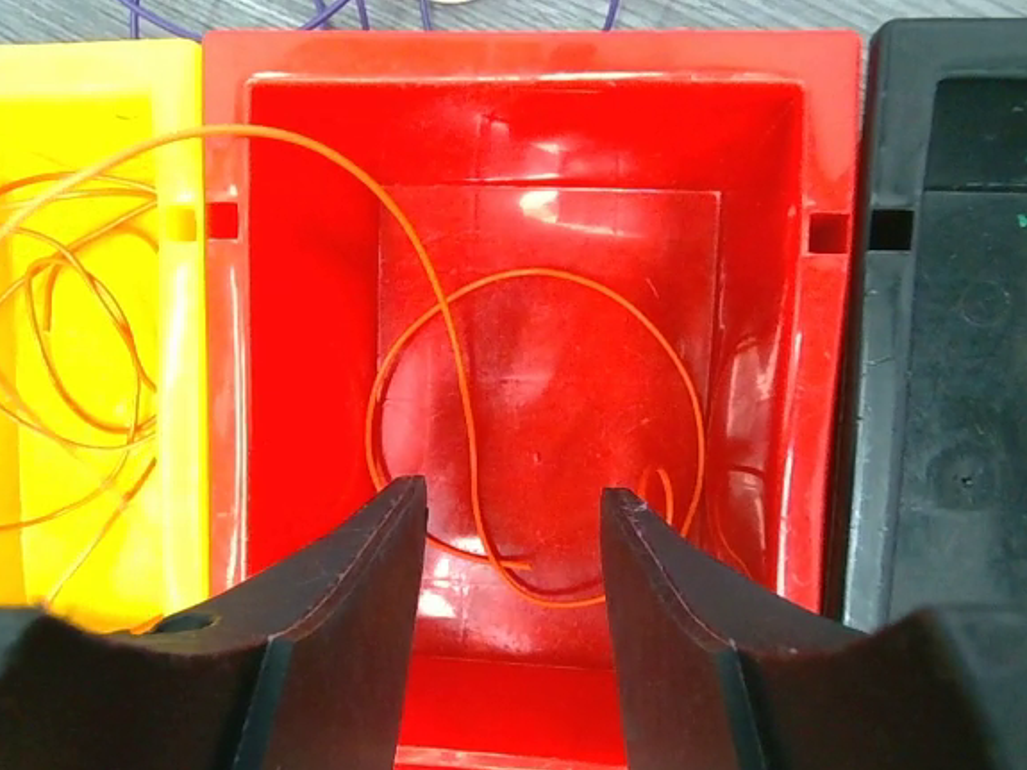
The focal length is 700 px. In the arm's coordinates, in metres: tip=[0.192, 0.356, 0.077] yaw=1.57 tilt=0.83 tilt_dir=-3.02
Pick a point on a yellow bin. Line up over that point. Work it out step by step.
Yellow bin: at (33, 109)
Spot straight below the gripper: (541, 472)
Offset right in the image ≈ -0.098 m
Offset up in the image ≈ 0.083 m
Image right, in the arm's axes = (cos(yaw), sin(yaw)) = (cos(1.57), sin(1.57)) = (0.001, 1.000)
Image up, in the arm's axes = (-sin(yaw), cos(yaw)) = (-1.000, 0.001)
Move = offset right · image right + offset up · image up = -0.098 · (0.001, 1.000) + 0.083 · (-1.000, 0.001) = (-0.083, -0.098) m
Goal = tip + move = (0.192, 0.356) + (-0.083, -0.098) = (0.109, 0.258) m
Length of the move = √((-0.083)² + (-0.098)²) = 0.128 m
Lined up before the move (within 0.02 m)? 0.128 ≥ 0.02, so no
